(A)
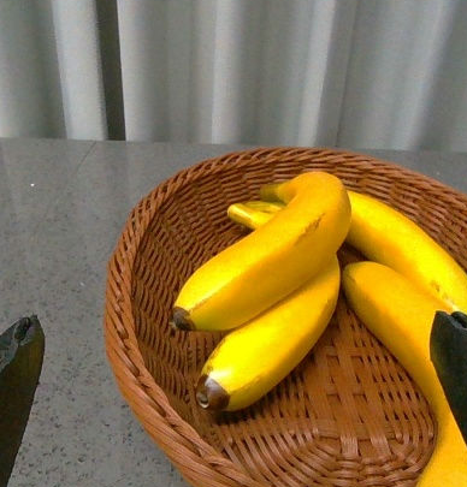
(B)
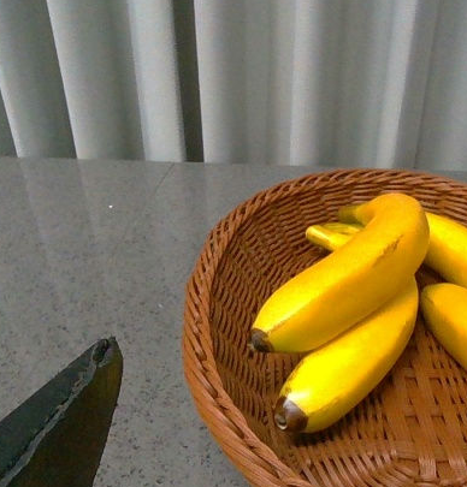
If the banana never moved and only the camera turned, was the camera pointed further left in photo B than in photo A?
Yes
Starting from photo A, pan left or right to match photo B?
Left
